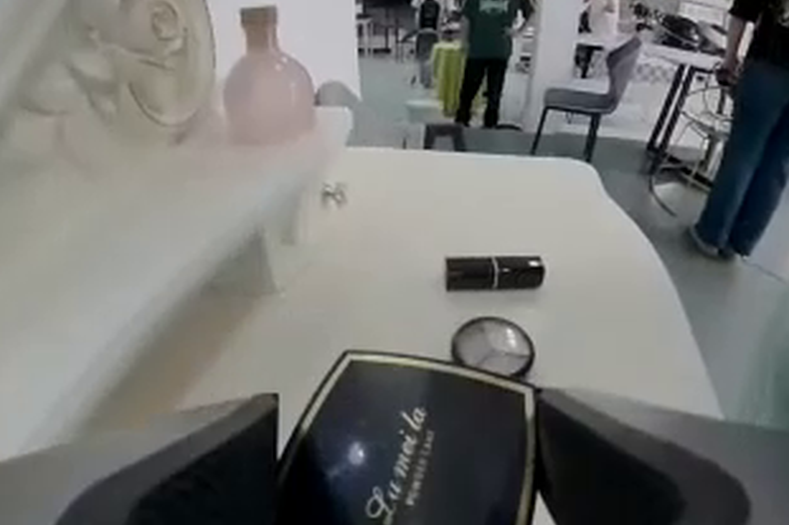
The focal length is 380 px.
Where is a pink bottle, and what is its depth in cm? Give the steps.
Position in the image: (267, 90)
Edge pixels: (229, 74), (308, 74)
Apparent size = 308 − 229 = 79 px
True size ≈ 6.5 cm
Depth = focal length × true size ÷ apparent size = 380 × 6.5 ÷ 79 = 31.3 cm
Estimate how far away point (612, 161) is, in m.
2.40
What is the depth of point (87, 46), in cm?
19.5
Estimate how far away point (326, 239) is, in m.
0.34
